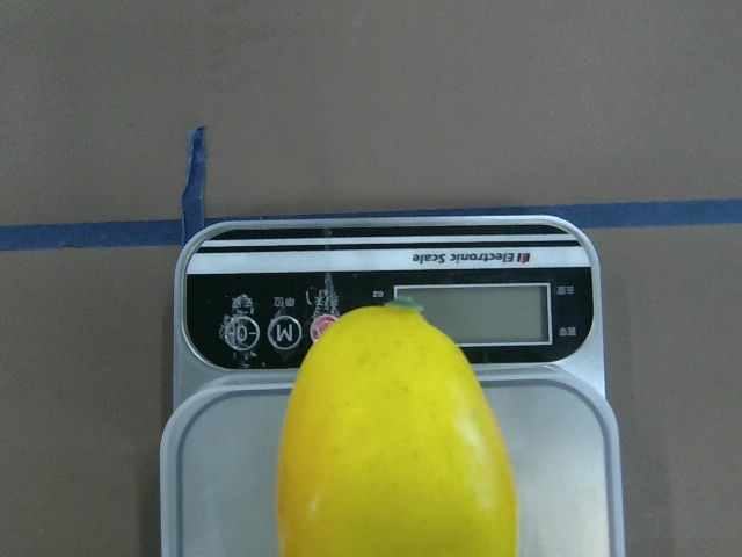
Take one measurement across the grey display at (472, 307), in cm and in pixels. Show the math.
Actual size ≈ 2.1 cm
Edge pixels: (472, 285), (473, 346)
Apparent size = √((473 - 472)² + (346 - 285)²) = 61 px
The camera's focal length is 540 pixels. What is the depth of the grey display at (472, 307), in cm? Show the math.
Distance = focal length · actual size / apparent size = 540 · 2.1 / 61 = 18.6 cm
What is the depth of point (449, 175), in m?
0.208
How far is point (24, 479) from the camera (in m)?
0.200
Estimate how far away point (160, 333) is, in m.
0.203
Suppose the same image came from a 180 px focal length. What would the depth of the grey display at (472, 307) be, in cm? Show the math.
Distance = focal length · actual size / apparent size = 180 · 2.1 / 61 = 6.2 cm
